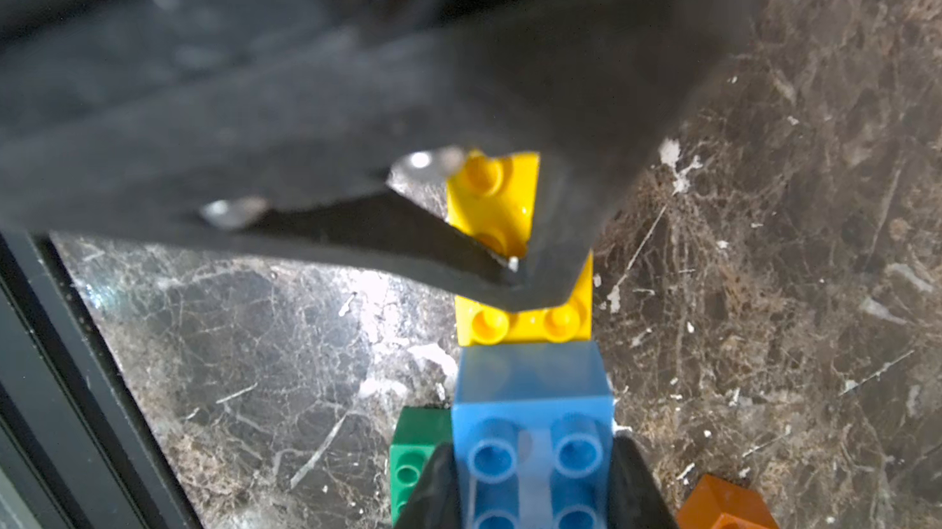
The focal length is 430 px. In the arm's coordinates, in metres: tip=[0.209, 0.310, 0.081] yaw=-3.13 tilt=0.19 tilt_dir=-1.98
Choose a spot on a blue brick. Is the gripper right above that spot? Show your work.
Blue brick: pixel (533, 409)
Where the gripper would land: (535, 467)
Gap right in the image ≈ -0.002 m
Gap up in the image ≈ 0.017 m
Image right, in the arm's axes = (cos(yaw), sin(yaw)) = (cos(-3.13), sin(-3.13)) = (-1.000, -0.012)
Image up, in the arm's axes = (-sin(yaw), cos(yaw)) = (0.012, -1.000)
Move = gap right * image right + gap up * image up = -0.002 * (-1.000, -0.012) + 0.017 * (0.012, -1.000) = (0.002, -0.017) m
Goal = tip + move = (0.209, 0.310) + (0.002, -0.017) = (0.211, 0.293) m
Distance to move = sqrt(0.002^2 + (-0.017)^2) = 0.017 m
Lined up (within 0.02 m)? 0.017 < 0.02, so yes
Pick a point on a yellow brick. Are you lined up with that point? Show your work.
Yellow brick: pixel (491, 192)
Where the gripper would land: (535, 467)
Gap right in the image ≈ -0.009 m
Gap up in the image ≈ 0.055 m
Image right, in the arm's axes = (cos(yaw), sin(yaw)) = (cos(-3.13), sin(-3.13)) = (-1.000, -0.012)
Image up, in the arm's axes = (-sin(yaw), cos(yaw)) = (0.012, -1.000)
Move = gap right * image right + gap up * image up = -0.009 * (-1.000, -0.012) + 0.055 * (0.012, -1.000) = (0.010, -0.055) m
Goal = tip + move = (0.209, 0.310) + (0.010, -0.055) = (0.219, 0.255) m
Distance to move = sqrt(0.010^2 + (-0.055)^2) = 0.056 m
Lined up (within 0.02 m)? 0.056 >= 0.02, so no
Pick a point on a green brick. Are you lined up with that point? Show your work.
Green brick: pixel (422, 428)
Where the gripper would land: (535, 467)
Gap right in the image ≈ -0.039 m
Gap up in the image ≈ -0.044 m (measured in the arm's xy plane; from this camera angle, the point appears above the landing spot)
Image right, in the arm's axes = (cos(yaw), sin(yaw)) = (cos(-3.13), sin(-3.13)) = (-1.000, -0.012)
Image up, in the arm's axes = (-sin(yaw), cos(yaw)) = (0.012, -1.000)
Move = gap right * image right + gap up * image up = -0.039 * (-1.000, -0.012) + (-0.044) * (0.012, -1.000) = (0.038, 0.044) m
Goal = tip + move = (0.209, 0.310) + (0.038, 0.044) = (0.247, 0.354) m
Distance to move = sqrt(0.038^2 + 0.044^2) = 0.058 m
Lined up (within 0.02 m)? 0.058 >= 0.02, so no
